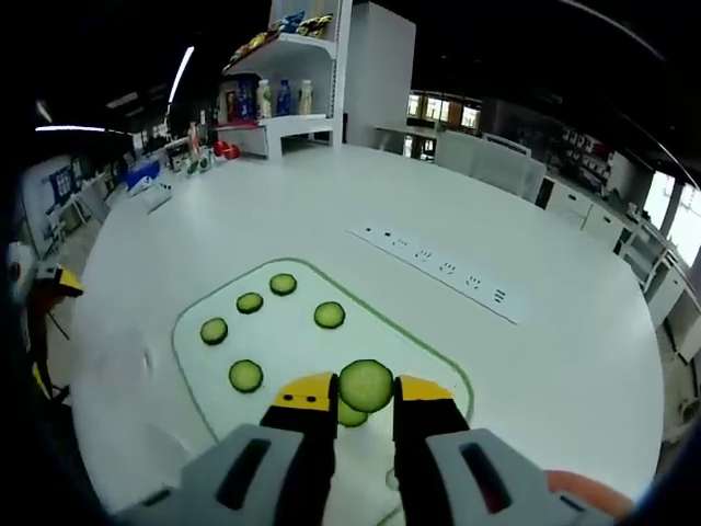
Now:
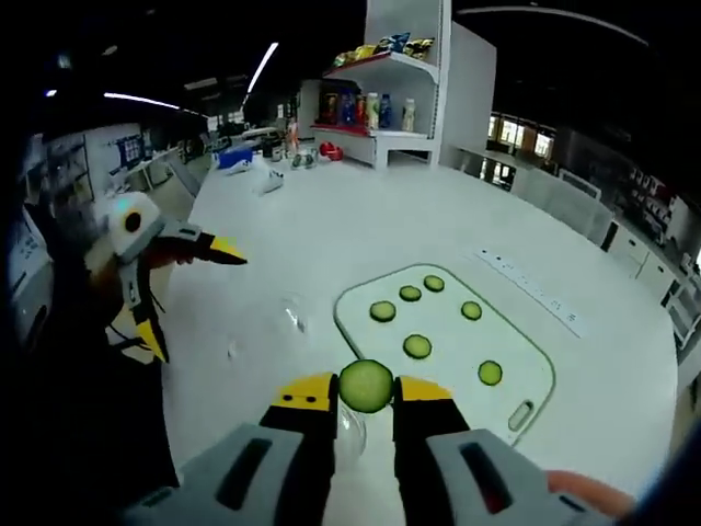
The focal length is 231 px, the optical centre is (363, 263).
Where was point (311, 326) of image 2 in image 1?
[155, 357]
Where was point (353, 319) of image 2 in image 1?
[185, 345]
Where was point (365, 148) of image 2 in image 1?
[258, 140]
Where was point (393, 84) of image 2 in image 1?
[293, 69]
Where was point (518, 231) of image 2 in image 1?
[424, 199]
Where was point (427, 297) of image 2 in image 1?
[270, 304]
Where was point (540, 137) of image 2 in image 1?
[466, 110]
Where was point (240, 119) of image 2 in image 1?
[164, 132]
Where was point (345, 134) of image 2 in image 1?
[239, 129]
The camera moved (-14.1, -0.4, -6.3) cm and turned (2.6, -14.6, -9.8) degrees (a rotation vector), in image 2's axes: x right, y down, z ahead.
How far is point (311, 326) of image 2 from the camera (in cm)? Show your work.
Match in image 1: (155, 357)
Lens distortion: too large to triangulate
Depth by eye ≈ 28.4 cm
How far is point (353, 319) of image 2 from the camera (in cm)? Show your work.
Match in image 1: (185, 345)
Lens distortion: too large to triangulate
Depth by eye ≈ 28.9 cm
